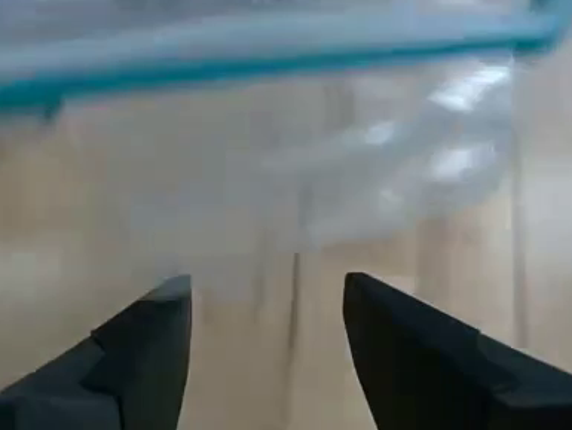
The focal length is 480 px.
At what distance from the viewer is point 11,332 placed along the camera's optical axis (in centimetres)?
11.1

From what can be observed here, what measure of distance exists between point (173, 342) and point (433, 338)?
0.043m

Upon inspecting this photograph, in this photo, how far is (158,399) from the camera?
0.073m

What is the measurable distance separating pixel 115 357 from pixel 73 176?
7.8 cm

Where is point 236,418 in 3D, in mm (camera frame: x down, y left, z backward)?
(55, 14, -129)

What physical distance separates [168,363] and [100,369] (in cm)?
2.0

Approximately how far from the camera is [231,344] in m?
0.135

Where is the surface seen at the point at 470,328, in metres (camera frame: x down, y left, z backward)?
(0.018, -0.029, -0.081)

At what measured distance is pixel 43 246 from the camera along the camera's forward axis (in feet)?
0.391

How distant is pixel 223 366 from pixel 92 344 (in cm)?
6.9

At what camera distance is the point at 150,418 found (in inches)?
2.75

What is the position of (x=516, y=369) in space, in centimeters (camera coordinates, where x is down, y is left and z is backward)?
(2.1, -3.0, -6.7)

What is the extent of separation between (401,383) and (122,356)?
0.046 meters

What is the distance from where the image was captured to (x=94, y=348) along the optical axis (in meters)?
0.066

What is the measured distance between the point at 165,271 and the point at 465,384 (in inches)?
3.50

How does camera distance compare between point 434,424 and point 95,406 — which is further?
point 434,424

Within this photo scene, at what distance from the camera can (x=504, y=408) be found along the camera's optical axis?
59 mm

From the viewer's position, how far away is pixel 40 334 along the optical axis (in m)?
0.114

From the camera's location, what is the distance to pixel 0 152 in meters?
0.118
